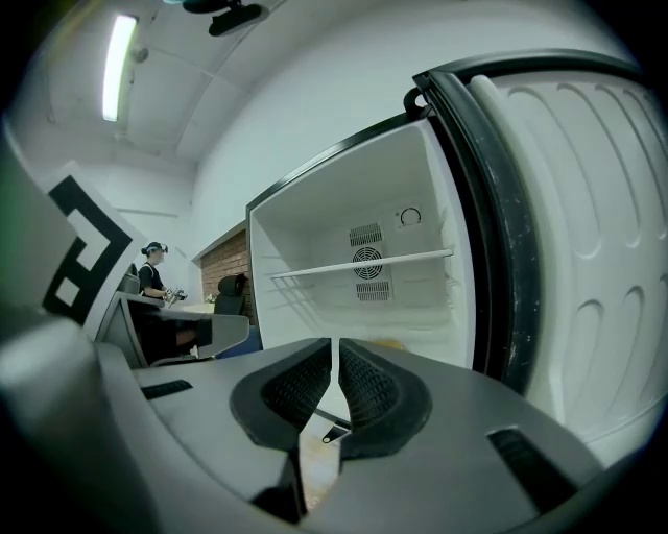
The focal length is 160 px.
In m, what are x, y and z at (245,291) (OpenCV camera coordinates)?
(-0.721, 0.212, 1.174)

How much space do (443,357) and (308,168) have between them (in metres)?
0.50

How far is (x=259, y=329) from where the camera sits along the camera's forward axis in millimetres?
334

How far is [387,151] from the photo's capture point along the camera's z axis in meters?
0.18

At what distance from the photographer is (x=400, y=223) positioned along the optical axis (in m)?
0.35

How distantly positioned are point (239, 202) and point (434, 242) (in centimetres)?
118.8

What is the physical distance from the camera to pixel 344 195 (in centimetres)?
30.6

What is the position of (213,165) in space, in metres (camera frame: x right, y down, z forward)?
(-1.444, -1.199, 1.415)

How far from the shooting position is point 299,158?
67.2 cm

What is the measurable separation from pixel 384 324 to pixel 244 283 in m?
1.17

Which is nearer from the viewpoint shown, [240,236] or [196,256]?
[240,236]

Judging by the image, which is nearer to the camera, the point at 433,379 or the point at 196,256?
the point at 433,379

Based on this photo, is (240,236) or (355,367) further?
(240,236)

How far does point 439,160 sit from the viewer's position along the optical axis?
13.0 centimetres

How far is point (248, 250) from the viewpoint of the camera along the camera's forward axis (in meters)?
0.35

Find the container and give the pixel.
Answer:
[391,343]

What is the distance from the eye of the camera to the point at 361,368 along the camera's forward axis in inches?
3.04

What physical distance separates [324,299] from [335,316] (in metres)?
0.06
